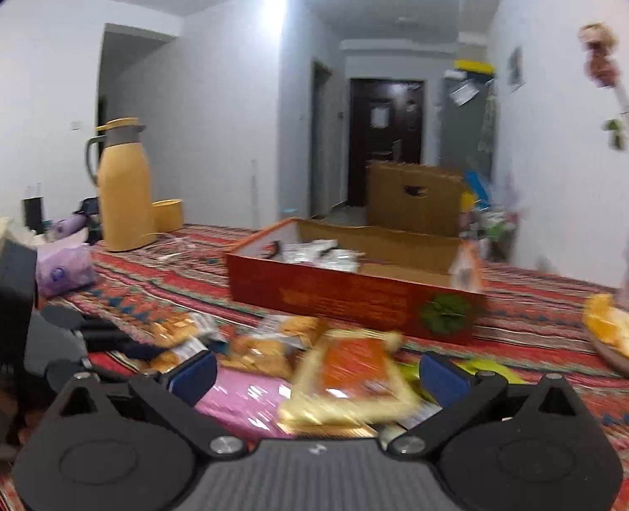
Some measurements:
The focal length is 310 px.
[request] I'd like the distance from the camera to the spot at pixel (520, 297).
[reply] Roughly 44.4 cm from the viewpoint.
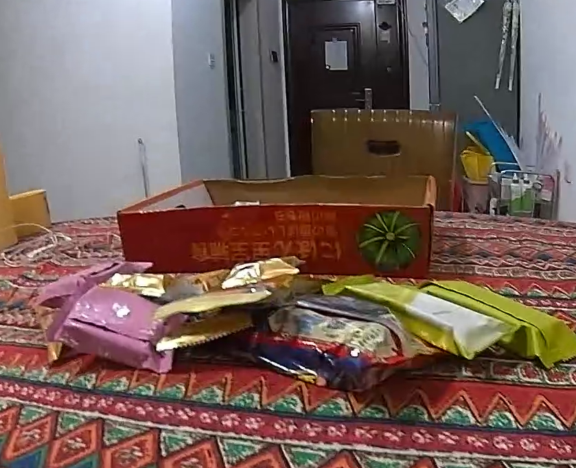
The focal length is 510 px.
[request] I'd like the distance from the camera to the spot at pixel (142, 148).
[reply] Roughly 309.6 cm from the viewpoint.
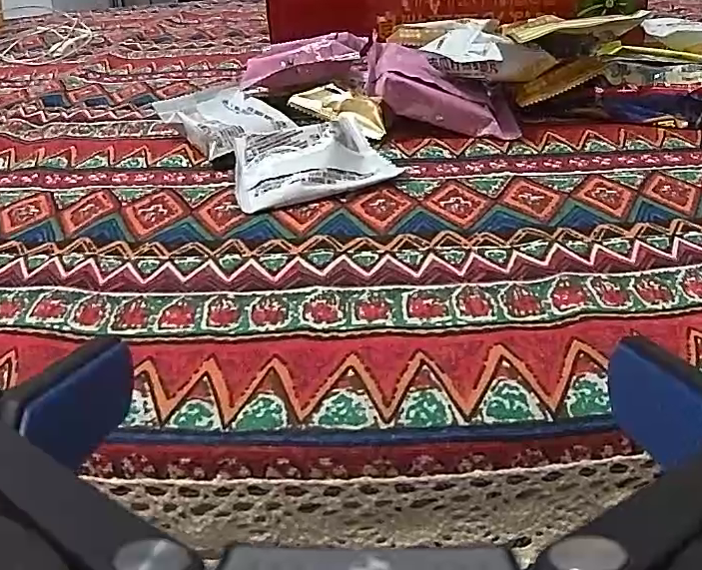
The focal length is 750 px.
[request] I'd like the distance from the camera to the spot at pixel (459, 70).
[reply] Roughly 41.8 cm from the viewpoint.
